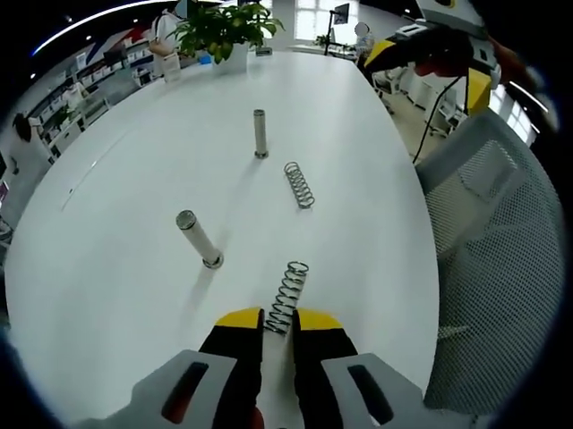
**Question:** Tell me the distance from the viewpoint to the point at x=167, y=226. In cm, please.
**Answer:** 15.7 centimetres

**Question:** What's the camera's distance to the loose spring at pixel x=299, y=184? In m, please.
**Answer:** 0.187 metres

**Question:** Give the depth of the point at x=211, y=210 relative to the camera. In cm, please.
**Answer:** 16.9 centimetres

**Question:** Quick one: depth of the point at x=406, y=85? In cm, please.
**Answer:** 311.9 centimetres

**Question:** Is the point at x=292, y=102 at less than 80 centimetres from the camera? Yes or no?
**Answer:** Yes

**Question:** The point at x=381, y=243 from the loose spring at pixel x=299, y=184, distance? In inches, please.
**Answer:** 3.9 inches

